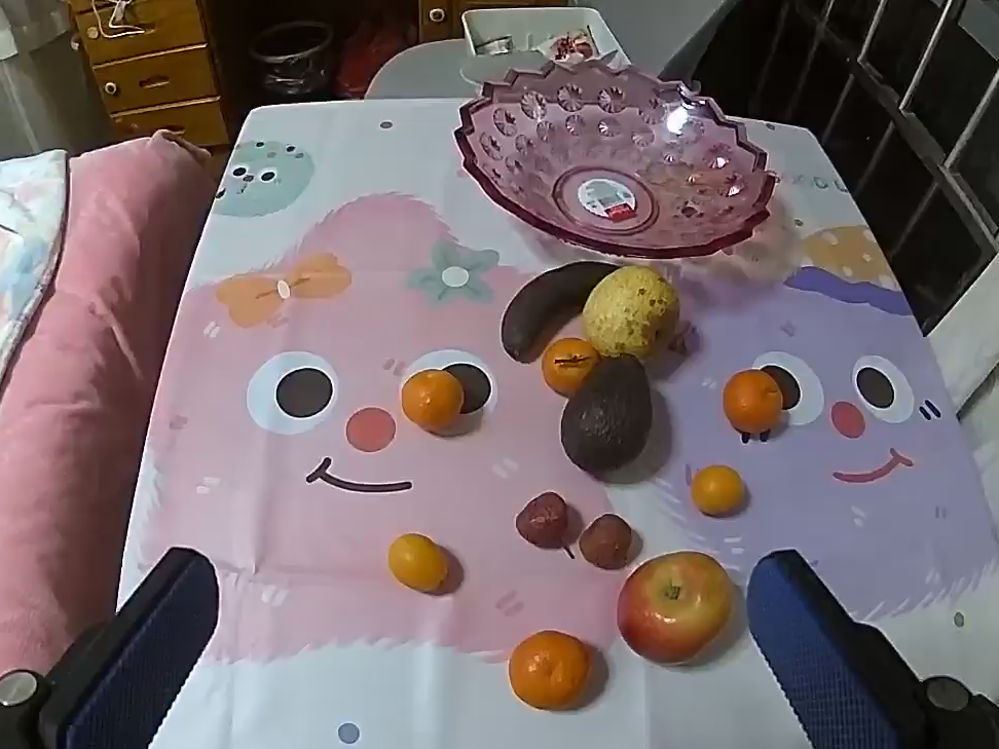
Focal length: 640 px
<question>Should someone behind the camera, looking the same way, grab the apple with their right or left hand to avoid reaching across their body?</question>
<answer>right</answer>
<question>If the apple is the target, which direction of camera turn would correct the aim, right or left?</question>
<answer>right</answer>
